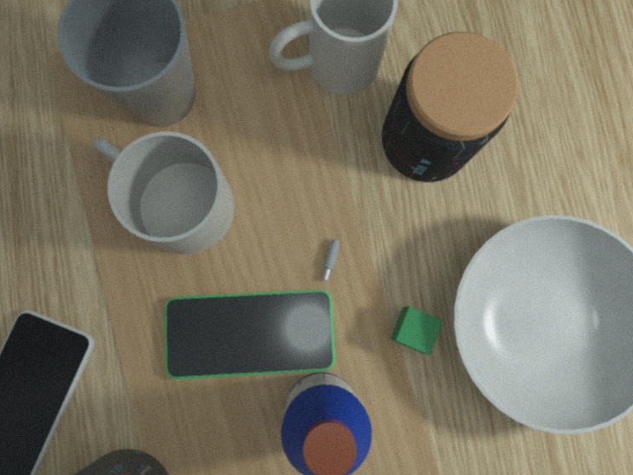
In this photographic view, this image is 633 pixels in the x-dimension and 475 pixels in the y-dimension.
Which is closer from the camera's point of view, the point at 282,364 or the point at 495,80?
the point at 495,80

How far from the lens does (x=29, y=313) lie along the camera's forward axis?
0.472 metres

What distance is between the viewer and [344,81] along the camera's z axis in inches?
19.15

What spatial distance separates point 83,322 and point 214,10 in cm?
30.5

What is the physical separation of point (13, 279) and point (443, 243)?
374 millimetres

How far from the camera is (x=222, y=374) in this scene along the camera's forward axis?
0.467 metres

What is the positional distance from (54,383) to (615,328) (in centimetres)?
47.2

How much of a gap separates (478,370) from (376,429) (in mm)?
99

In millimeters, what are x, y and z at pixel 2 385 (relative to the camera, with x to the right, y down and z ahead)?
(-258, 122, 463)

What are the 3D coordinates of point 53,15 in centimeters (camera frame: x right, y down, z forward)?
(-24.2, -20.4, 52.1)

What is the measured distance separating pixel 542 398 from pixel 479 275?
0.371 feet

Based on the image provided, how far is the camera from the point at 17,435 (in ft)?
1.501

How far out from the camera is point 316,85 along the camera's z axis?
515 mm

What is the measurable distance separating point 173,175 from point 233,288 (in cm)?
11.2

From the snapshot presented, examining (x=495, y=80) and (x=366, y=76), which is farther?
(x=366, y=76)

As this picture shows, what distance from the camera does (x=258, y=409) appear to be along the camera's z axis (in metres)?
0.471

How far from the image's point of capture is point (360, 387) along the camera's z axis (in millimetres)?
475

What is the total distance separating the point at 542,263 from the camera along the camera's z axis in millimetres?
489

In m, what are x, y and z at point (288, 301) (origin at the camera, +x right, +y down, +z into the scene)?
(-0.024, 0.054, 0.477)

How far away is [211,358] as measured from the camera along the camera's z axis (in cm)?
46.8
